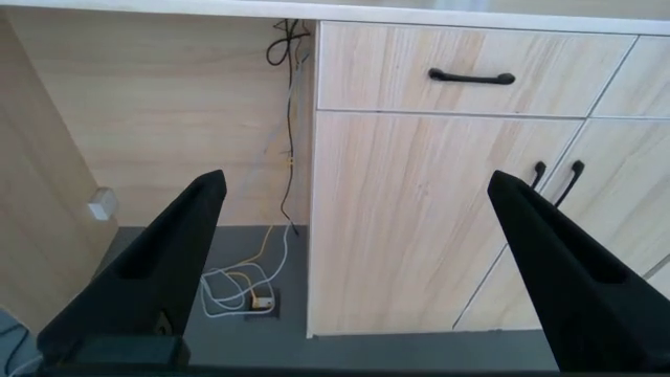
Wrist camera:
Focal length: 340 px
please estimate depth for the spot at pixel (297, 192)
Measure in mm. Use a full sentence.
The spot at pixel (297, 192) lies at roughly 1289 millimetres from the camera.

Give me the range from the camera to the spot at pixel (574, 25). Measure in mm. Use a full sentence.
From the lens, the spot at pixel (574, 25) is about 464 millimetres away.

Estimate how far from the lens the spot at pixel (345, 123) is. Measure in mm. Use a full sentence.
The distance between the lens and the spot at pixel (345, 123) is 542 millimetres.

